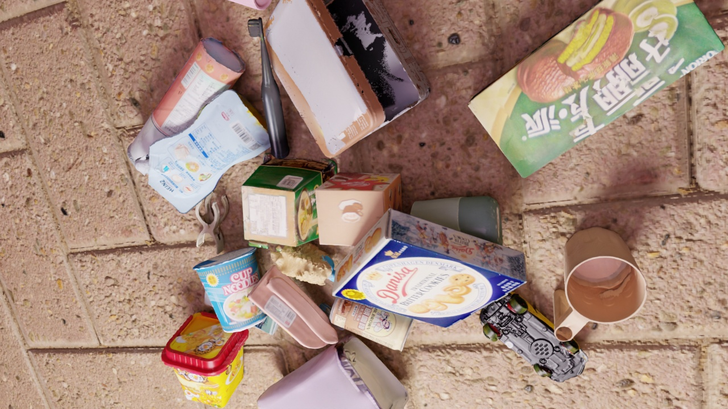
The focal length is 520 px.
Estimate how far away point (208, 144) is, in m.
0.72
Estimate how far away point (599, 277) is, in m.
0.59
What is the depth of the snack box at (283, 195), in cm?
72.6
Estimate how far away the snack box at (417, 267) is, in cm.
65.4
